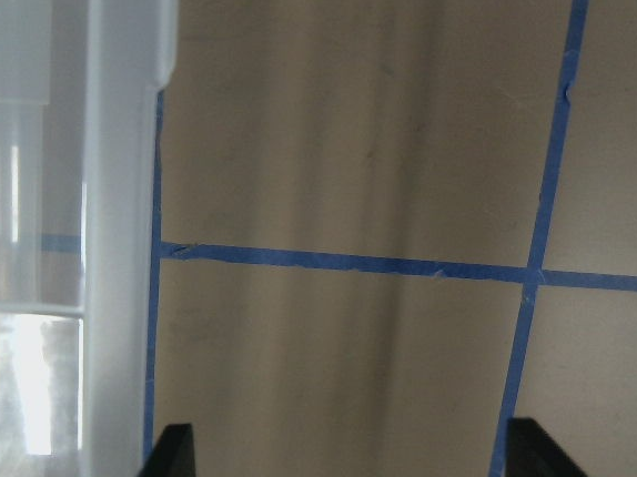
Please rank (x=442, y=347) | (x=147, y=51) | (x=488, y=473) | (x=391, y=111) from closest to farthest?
(x=147, y=51), (x=391, y=111), (x=442, y=347), (x=488, y=473)

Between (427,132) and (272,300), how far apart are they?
135mm

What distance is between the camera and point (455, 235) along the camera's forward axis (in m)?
0.316

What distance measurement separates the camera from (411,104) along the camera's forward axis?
298 millimetres

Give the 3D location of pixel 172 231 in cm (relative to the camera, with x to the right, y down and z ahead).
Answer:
(-8.5, -0.4, 29.7)

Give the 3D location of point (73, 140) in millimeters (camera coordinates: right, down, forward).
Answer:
(-134, -54, 280)

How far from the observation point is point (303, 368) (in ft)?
1.057

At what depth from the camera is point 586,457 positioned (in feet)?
1.170

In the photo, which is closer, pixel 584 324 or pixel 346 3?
pixel 346 3

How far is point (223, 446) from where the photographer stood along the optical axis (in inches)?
12.86

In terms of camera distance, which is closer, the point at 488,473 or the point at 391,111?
the point at 391,111

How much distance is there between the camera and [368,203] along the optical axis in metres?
0.307

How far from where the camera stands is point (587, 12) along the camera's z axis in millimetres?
298

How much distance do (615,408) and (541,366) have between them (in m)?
0.066

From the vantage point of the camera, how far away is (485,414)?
1.122 feet

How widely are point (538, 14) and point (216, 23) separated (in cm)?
18.0

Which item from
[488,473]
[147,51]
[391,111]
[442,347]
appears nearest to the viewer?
[147,51]

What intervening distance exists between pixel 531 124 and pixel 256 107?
0.527 ft

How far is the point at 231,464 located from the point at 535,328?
214 millimetres

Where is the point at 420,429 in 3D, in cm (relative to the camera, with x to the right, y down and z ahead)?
(6.7, 12.6, 33.9)

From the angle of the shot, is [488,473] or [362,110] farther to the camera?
[488,473]

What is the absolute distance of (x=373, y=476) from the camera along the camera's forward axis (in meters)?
0.342

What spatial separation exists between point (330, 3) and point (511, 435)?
0.235 m
